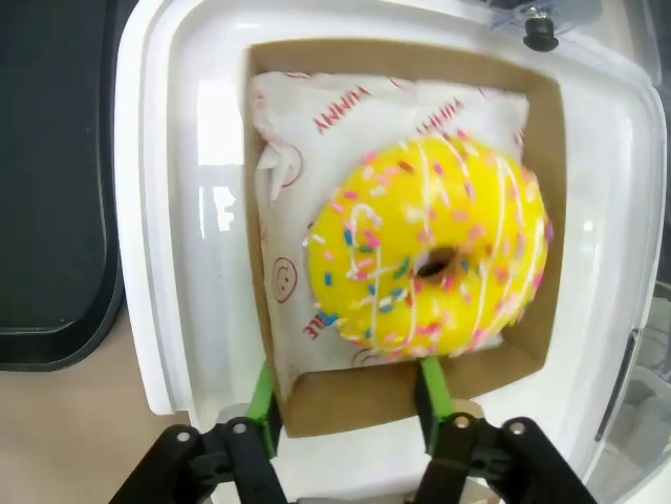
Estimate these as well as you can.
Query: Give the 3D distance separating point (99,123) and point (158,118). Measure in cm.
Result: 3.9 cm
Query: Find the distance between point (410,449) and the camera. Measure in cm.
Result: 19.1 cm
Query: At what distance from the camera does point (411,442) appear? Measure in cm.
Result: 18.9 cm
Query: If I'm looking through this camera, how far away is point (99,123)? Measure in cm.
Result: 12.6 cm
Query: Estimate depth: point (599,113). Measure in cm.
Result: 17.8 cm
